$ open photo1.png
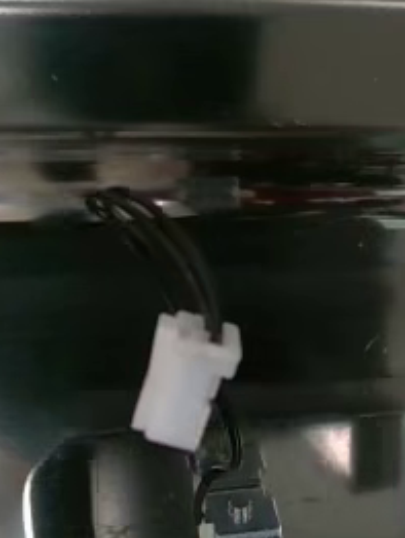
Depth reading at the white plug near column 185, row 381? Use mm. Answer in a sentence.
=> The z-distance from the camera to the white plug near column 185, row 381 is 100mm.
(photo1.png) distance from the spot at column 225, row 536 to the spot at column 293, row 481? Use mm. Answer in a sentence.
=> The distance from the spot at column 225, row 536 to the spot at column 293, row 481 is 16mm.
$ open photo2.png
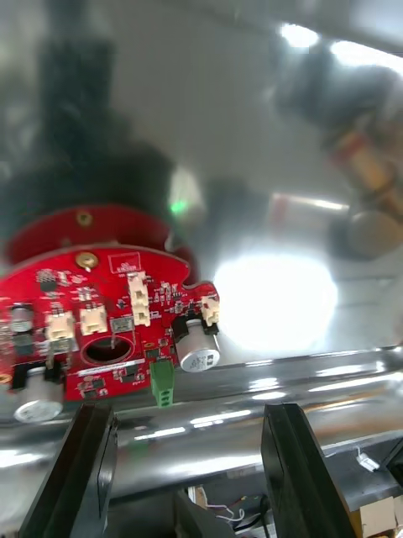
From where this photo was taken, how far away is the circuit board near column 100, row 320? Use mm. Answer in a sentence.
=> Along the camera's viewing axis, the circuit board near column 100, row 320 is 113mm out.
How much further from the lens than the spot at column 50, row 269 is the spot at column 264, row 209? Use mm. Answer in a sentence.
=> The difference in camera distance, the spot at column 264, row 209 minus the spot at column 50, row 269, is 32mm.
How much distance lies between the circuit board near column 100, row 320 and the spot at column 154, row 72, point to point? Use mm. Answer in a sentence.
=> Measured in 3D, the distance from the circuit board near column 100, row 320 to the spot at column 154, row 72 is 80mm.
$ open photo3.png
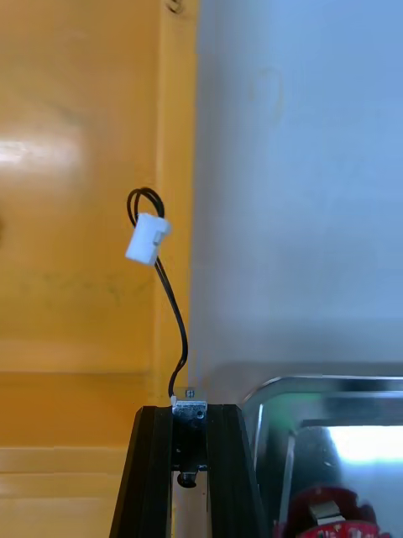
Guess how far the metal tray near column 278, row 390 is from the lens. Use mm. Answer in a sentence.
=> Relative to the camera, the metal tray near column 278, row 390 sits at a depth of 212mm.
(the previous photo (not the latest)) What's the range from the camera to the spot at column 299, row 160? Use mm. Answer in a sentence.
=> The distance between the lens and the spot at column 299, row 160 is 125mm.
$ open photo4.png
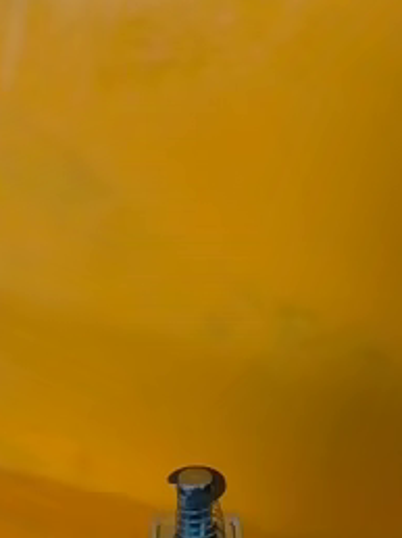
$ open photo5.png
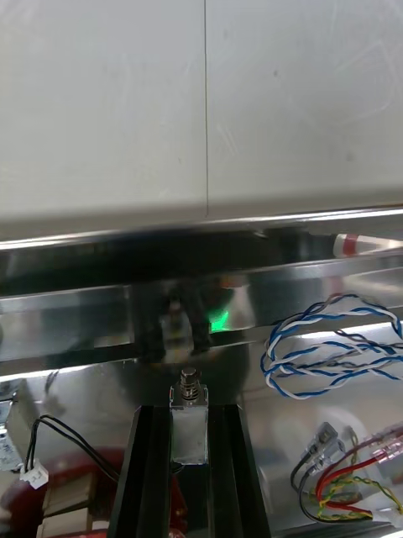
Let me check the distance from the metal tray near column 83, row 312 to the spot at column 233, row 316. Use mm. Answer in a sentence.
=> The vector from the metal tray near column 83, row 312 to the spot at column 233, row 316 has a length of 49mm.
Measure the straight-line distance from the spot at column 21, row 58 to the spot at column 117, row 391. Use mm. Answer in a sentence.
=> The actual distance between the spot at column 21, row 58 and the spot at column 117, row 391 is close to 103mm.
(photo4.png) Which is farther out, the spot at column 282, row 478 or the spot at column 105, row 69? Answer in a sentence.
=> Of the spot at column 282, row 478 and the spot at column 105, row 69, the one with the larger depth is the spot at column 282, row 478.
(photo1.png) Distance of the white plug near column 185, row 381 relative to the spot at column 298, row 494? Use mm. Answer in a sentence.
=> In the real scene, the spot at column 298, row 494 and the white plug near column 185, row 381 are separated by 32mm, point to point.
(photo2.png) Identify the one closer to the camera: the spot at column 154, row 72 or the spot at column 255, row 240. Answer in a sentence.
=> Comparing the spot at column 154, row 72 with the spot at column 255, row 240, the nearer to the camera is the spot at column 154, row 72.
